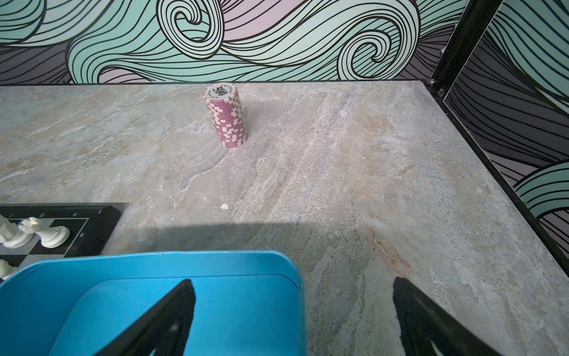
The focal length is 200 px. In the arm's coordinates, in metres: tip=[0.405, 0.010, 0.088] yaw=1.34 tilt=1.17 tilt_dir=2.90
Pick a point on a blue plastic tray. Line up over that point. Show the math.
Blue plastic tray: pixel (70, 302)
Going straight down, the gripper lands at: (289, 316)
Gap right in the image ≈ -0.172 m
Gap up in the image ≈ 0.010 m
Image right, in the arm's axes = (cos(yaw), sin(yaw)) = (cos(1.34), sin(1.34)) = (0.229, 0.973)
Image up, in the arm's axes = (-sin(yaw), cos(yaw)) = (-0.973, 0.229)
Move = gap right × image right + gap up × image up = -0.172 × (0.229, 0.973) + 0.010 × (-0.973, 0.229) = (-0.049, -0.165) m
Goal = tip + move = (0.405, 0.010) + (-0.049, -0.165) = (0.356, -0.155) m
Distance to move = √((-0.049)² + (-0.165)²) = 0.172 m
Lined up before the move (within 0.02 m)? 0.172 ≥ 0.02, so no
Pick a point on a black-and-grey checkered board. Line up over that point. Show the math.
Black-and-grey checkered board: pixel (89, 221)
Going straight down, the gripper lands at: (289, 316)
Gap right in the image ≈ -0.191 m
Gap up in the image ≈ 0.072 m
Image right, in the arm's axes = (cos(yaw), sin(yaw)) = (cos(1.34), sin(1.34)) = (0.229, 0.973)
Image up, in the arm's axes = (-sin(yaw), cos(yaw)) = (-0.973, 0.229)
Move = gap right × image right + gap up × image up = -0.191 × (0.229, 0.973) + 0.072 × (-0.973, 0.229) = (-0.114, -0.169) m
Goal = tip + move = (0.405, 0.010) + (-0.114, -0.169) = (0.291, -0.159) m
Distance to move = √((-0.114)² + (-0.169)²) = 0.204 m
Lined up before the move (within 0.02 m)? 0.204 ≥ 0.02, so no
